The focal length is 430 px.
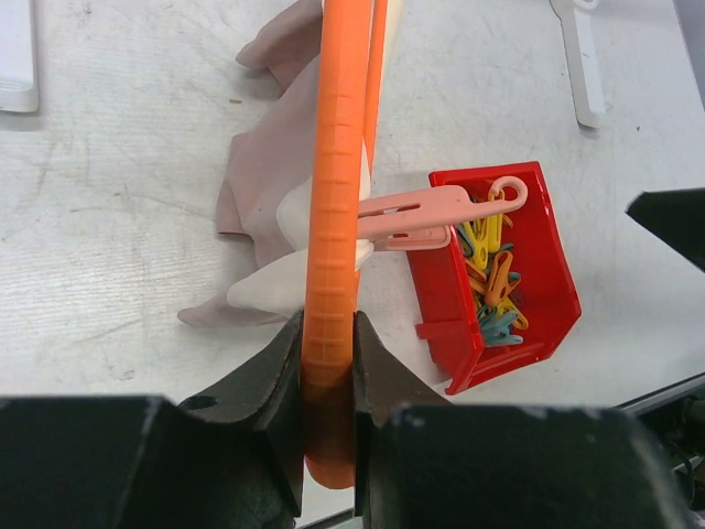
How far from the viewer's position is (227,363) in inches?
12.89

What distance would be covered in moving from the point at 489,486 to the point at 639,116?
0.72 meters

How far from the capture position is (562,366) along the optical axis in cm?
45.8

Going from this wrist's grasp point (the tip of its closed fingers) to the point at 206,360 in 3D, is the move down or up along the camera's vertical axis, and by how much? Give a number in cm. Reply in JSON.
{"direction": "down", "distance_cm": 5.1}

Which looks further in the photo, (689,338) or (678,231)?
(689,338)

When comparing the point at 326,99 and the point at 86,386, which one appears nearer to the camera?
the point at 326,99

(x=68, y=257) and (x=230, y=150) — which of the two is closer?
(x=68, y=257)

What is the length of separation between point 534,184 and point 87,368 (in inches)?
14.96

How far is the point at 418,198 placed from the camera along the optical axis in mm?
155

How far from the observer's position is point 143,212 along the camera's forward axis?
12.64 inches

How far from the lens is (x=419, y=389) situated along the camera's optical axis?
8.2 cm

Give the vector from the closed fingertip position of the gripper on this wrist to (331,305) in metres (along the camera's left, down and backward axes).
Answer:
(-0.001, -0.009, 0.051)

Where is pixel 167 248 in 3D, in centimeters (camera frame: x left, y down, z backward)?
(13.7, -1.6, -32.4)

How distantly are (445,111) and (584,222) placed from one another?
0.22m

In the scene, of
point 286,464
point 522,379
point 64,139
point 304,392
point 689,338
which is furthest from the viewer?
point 689,338

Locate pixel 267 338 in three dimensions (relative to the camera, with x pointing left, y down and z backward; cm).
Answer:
(6.6, 5.5, -34.2)

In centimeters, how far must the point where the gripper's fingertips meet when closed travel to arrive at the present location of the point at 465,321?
20.3

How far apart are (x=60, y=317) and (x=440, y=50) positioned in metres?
0.43

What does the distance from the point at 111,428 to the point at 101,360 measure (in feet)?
1.01

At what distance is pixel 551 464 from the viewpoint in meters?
0.03

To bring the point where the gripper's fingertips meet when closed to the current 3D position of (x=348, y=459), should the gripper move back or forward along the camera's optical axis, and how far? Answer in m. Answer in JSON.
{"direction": "back", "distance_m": 0.042}

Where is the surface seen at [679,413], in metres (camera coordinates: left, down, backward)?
(-0.384, 0.168, -0.499)

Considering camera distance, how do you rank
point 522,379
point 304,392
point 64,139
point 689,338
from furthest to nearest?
point 689,338 > point 522,379 > point 64,139 > point 304,392

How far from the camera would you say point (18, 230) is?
0.945ft

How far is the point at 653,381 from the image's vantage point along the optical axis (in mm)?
511

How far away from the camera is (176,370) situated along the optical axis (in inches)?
12.31

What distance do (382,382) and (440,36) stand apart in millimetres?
479
